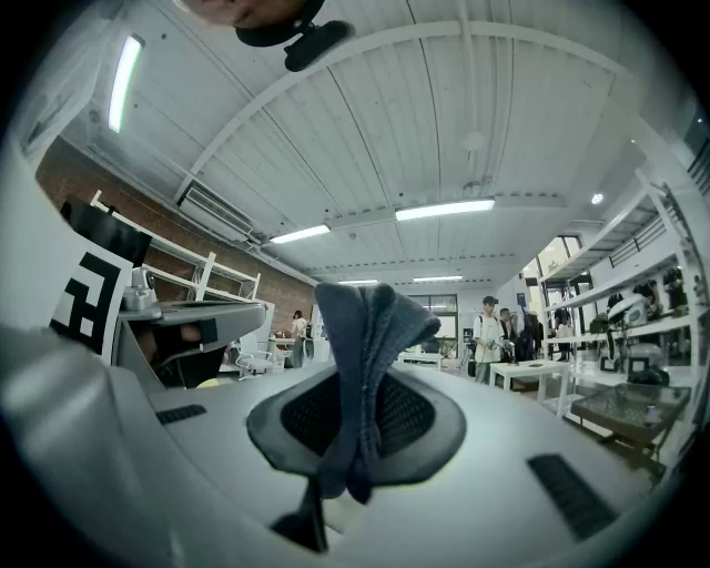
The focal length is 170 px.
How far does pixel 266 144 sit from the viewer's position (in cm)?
144.2

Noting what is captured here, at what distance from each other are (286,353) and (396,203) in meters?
3.758

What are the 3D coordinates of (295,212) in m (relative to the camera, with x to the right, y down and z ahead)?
(-1.073, -1.125, 2.604)

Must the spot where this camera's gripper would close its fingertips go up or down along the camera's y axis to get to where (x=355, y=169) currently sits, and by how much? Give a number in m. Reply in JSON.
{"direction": "up", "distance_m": 1.366}

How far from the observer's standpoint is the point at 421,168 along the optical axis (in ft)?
5.413

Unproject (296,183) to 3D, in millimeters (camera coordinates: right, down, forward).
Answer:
(-856, -1309, 2025)

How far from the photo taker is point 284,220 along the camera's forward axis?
280.7cm

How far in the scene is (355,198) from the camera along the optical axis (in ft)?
7.354

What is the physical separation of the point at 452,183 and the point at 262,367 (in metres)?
3.880

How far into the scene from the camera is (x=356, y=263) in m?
4.456

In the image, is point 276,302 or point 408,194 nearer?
point 408,194

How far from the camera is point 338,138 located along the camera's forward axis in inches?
55.62

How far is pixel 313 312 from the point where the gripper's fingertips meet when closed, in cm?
567.4

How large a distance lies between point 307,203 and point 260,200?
2.640 feet

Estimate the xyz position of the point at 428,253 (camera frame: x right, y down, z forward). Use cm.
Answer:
(156.9, -57.7, 357.8)

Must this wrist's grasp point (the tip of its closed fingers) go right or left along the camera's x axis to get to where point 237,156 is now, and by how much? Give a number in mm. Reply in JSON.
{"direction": "left", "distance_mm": 1515}

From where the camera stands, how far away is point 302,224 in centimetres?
294.0

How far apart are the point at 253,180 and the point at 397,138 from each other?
6.445ft

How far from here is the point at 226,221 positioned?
2361mm

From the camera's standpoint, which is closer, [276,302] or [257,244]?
[257,244]

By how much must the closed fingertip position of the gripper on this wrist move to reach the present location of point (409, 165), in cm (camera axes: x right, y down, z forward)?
(58.6, -134.8, 154.3)

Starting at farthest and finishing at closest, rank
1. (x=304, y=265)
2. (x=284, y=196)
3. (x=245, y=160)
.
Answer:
(x=304, y=265)
(x=284, y=196)
(x=245, y=160)

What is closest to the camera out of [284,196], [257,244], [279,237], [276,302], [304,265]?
[284,196]

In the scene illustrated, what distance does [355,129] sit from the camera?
51.76 inches

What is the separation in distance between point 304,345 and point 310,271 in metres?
2.315

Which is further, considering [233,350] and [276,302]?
[276,302]

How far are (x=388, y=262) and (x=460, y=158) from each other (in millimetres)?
2977
